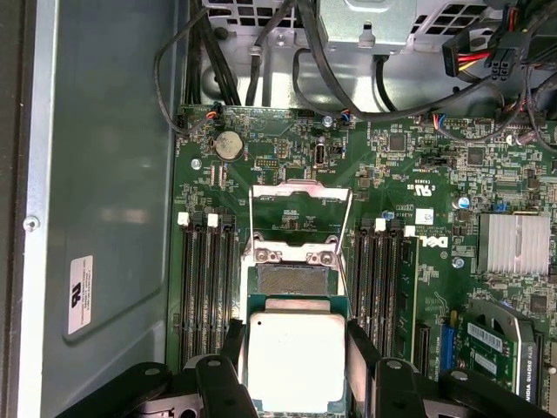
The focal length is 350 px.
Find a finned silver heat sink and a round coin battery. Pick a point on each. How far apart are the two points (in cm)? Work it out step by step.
Finned silver heat sink: at (515, 243), depth ≈ 24.1 cm
Round coin battery: at (228, 144), depth ≈ 24.8 cm
Gap in the image plane ≈ 21.5 cm
Depth gap = 24.8 - 24.1 = 0.7 cm
Straight-line distance = sqrt(gap in the image plane^2 + depth gap^2) = sqrt(21.5^2 + 0.7^2) = 21.5 cm
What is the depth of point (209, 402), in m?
0.085
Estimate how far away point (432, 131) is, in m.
0.253
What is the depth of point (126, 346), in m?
0.193
